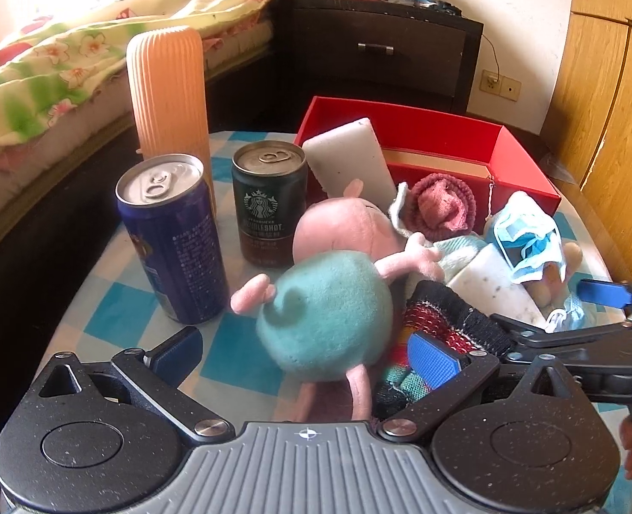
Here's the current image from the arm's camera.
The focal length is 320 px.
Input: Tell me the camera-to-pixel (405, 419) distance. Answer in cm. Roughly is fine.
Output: 6cm
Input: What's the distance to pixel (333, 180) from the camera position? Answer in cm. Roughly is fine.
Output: 25cm
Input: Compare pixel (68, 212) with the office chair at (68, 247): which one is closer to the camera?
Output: I don't see any office chair in this image.
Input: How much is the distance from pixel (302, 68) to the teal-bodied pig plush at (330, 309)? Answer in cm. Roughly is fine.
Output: 82cm
